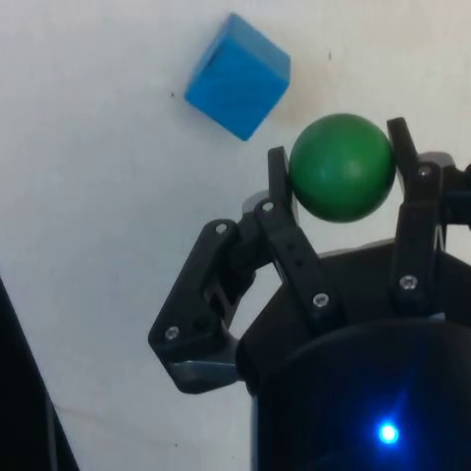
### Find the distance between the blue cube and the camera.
14 inches

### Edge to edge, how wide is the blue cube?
2 inches

